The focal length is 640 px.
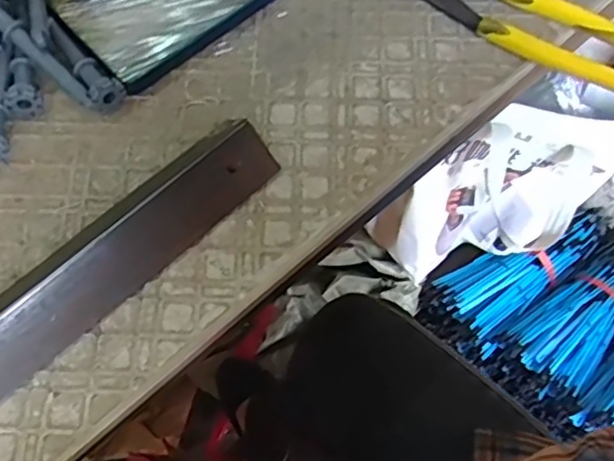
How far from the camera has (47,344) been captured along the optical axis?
1.044 ft

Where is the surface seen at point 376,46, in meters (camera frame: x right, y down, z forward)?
(0.044, -0.115, 0.413)

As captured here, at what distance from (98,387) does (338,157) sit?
0.183 m

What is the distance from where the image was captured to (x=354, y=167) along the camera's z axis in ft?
1.235

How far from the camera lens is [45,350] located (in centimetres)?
31.8

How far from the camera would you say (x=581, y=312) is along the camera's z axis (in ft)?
3.021

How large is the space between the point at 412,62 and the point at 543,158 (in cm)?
41.3

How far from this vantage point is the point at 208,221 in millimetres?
355

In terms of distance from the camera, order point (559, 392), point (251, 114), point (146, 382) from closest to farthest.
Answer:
point (146, 382) → point (251, 114) → point (559, 392)

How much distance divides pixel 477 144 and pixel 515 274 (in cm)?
26.5

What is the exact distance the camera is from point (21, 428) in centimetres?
30.8

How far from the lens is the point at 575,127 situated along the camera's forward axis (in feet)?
2.324

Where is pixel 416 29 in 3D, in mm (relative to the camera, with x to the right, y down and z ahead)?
(69, -127, 418)

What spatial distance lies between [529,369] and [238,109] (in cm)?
66.9

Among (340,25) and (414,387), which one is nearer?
(340,25)

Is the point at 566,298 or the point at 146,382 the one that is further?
the point at 566,298

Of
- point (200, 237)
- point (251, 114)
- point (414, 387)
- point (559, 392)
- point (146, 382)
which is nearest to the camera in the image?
point (146, 382)

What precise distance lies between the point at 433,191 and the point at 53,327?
0.572 metres

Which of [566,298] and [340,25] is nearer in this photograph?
[340,25]

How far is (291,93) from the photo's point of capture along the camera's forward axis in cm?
39.8

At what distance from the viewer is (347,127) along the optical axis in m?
0.388

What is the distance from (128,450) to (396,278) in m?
0.497

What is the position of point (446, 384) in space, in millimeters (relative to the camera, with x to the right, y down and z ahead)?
(109, 121, 504)
